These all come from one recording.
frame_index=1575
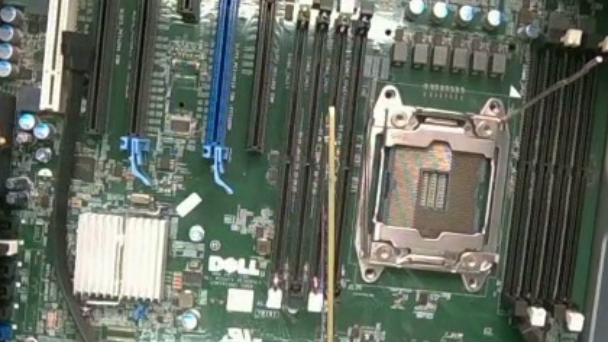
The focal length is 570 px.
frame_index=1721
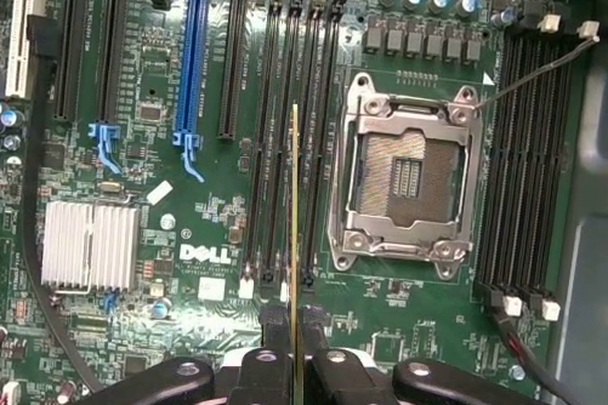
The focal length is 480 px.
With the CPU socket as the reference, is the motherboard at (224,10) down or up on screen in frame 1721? Up.
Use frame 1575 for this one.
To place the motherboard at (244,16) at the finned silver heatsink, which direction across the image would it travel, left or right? Left.
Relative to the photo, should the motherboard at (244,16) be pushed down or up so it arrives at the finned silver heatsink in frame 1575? Down.
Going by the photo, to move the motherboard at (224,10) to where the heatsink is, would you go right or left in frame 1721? Left.
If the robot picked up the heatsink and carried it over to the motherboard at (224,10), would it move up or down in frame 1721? Up.
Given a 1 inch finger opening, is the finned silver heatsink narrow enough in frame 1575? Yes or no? No.
